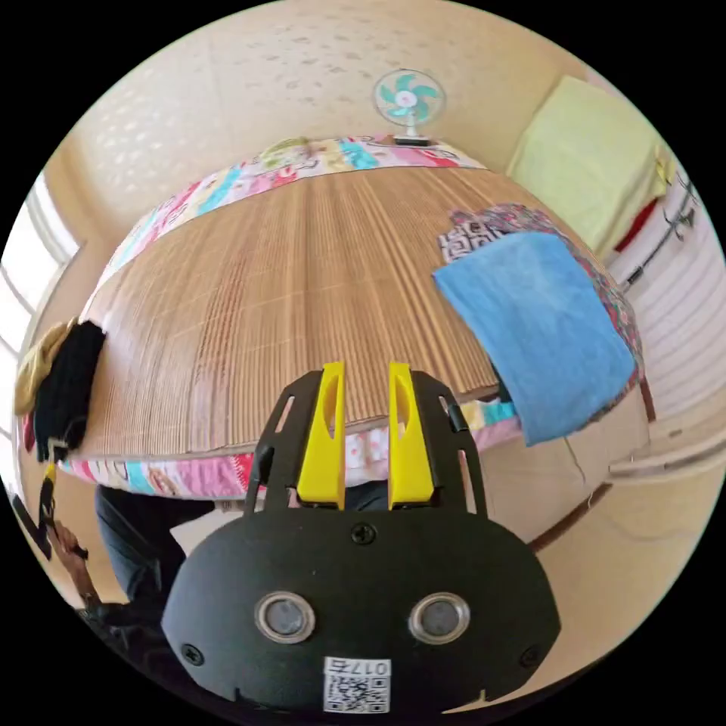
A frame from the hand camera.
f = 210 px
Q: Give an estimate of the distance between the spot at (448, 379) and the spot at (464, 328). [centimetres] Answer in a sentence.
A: The 3D distance between the spot at (448, 379) and the spot at (464, 328) comes to 10.3 cm.
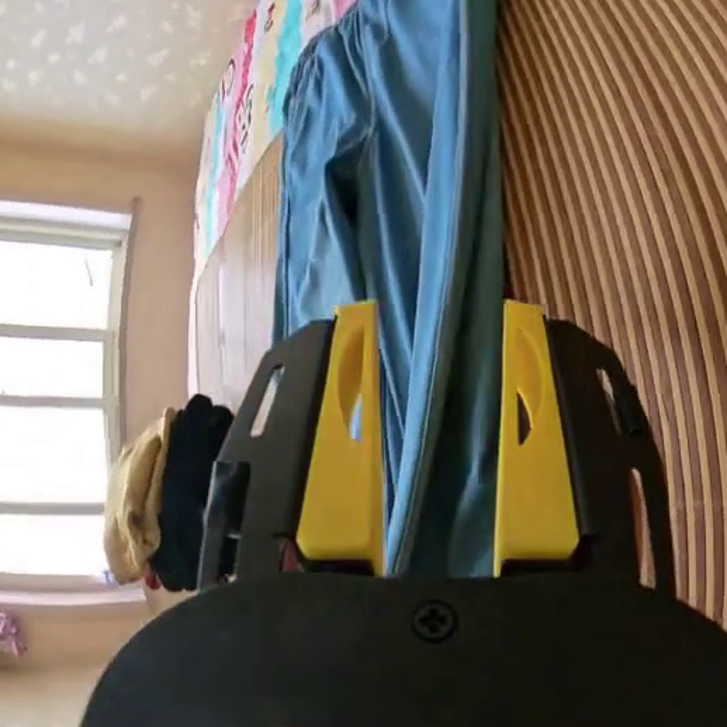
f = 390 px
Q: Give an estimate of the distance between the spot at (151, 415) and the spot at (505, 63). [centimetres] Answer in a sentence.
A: The 3D distance between the spot at (151, 415) and the spot at (505, 63) comes to 230.6 cm.
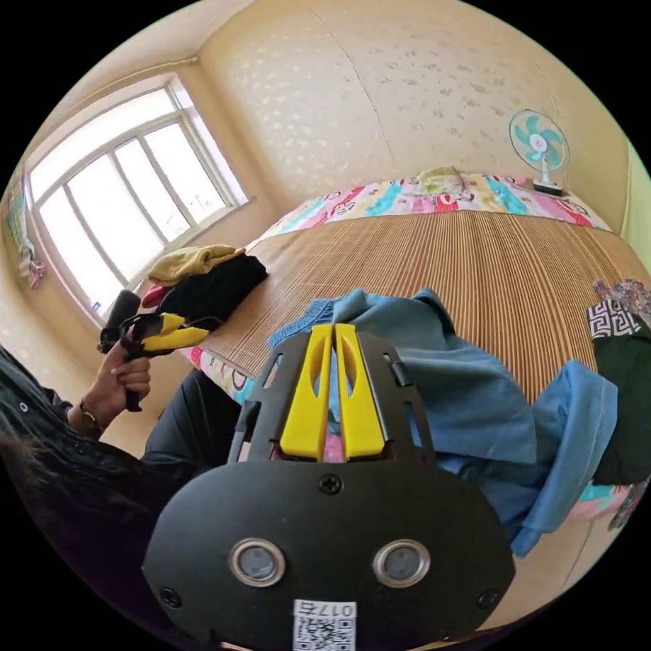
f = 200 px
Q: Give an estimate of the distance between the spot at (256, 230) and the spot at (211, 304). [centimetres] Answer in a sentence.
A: The 3D distance between the spot at (256, 230) and the spot at (211, 304) comes to 186.7 cm.
